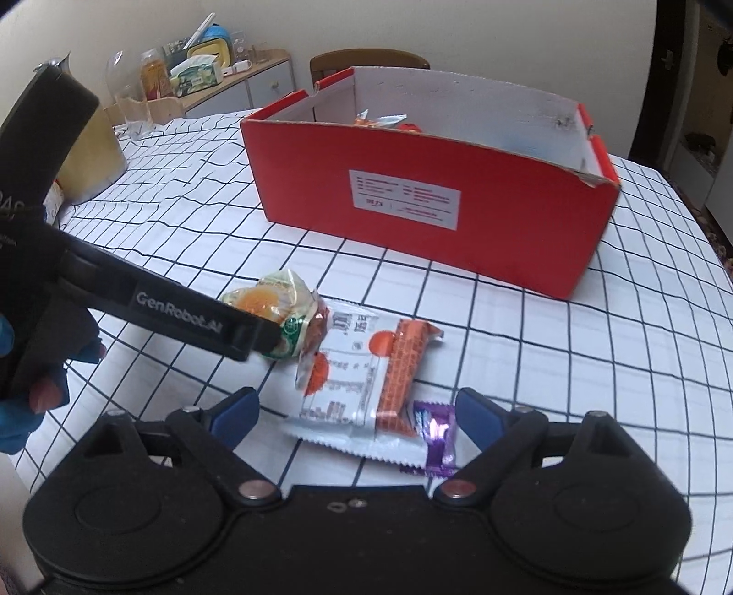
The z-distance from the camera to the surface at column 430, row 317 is 23.1 cm.
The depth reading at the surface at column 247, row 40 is 93.0 cm.
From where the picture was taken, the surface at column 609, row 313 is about 21.7 cm away.
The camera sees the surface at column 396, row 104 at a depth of 36.0 cm.
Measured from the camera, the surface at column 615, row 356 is 19.4 cm away.
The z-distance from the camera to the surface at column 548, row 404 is 18.1 cm.
